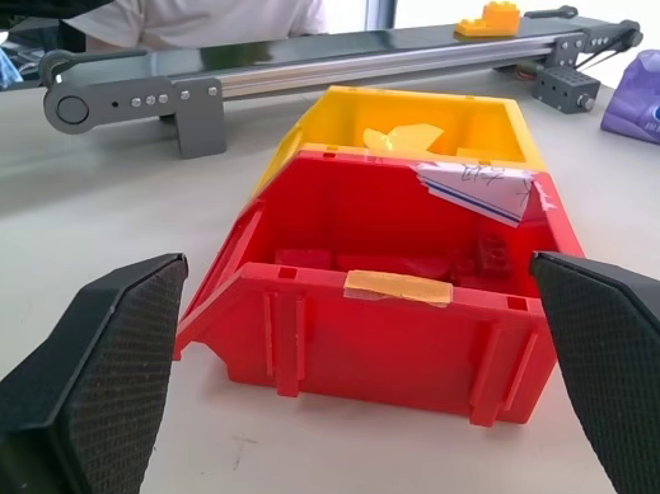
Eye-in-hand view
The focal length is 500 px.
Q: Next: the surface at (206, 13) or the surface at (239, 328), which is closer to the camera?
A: The surface at (239, 328).
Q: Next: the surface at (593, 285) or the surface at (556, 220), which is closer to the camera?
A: The surface at (593, 285).
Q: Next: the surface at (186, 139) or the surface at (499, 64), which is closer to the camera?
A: The surface at (186, 139).
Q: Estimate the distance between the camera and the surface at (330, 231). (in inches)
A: Approximately 11.9 in.
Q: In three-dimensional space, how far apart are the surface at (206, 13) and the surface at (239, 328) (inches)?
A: Approximately 29.8 in.
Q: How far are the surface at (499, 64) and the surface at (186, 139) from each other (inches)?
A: Approximately 15.9 in.
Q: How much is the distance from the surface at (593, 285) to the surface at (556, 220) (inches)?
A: Approximately 6.8 in.
